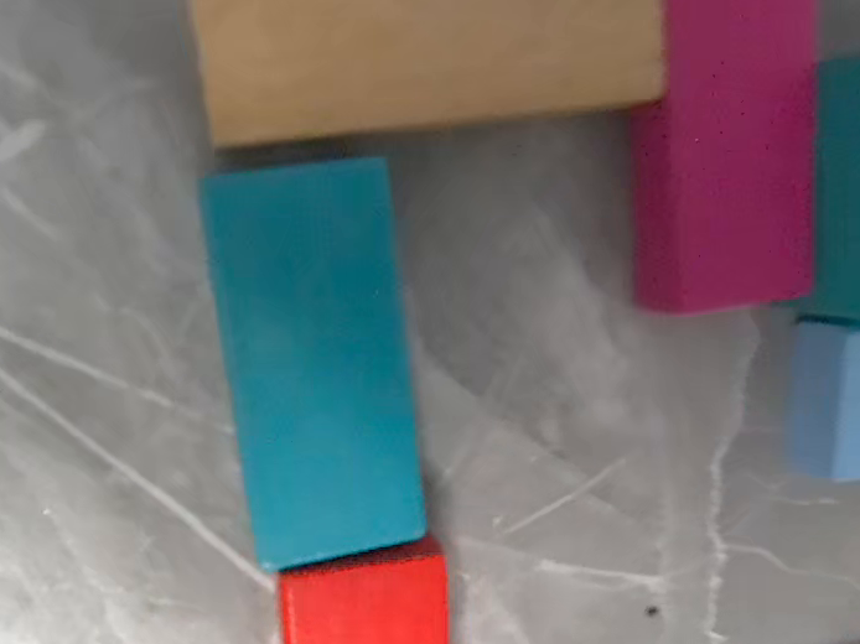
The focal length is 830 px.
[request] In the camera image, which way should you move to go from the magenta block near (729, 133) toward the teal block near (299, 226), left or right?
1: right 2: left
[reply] 2
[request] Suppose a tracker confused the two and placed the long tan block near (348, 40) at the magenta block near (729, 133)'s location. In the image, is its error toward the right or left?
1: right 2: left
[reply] 1
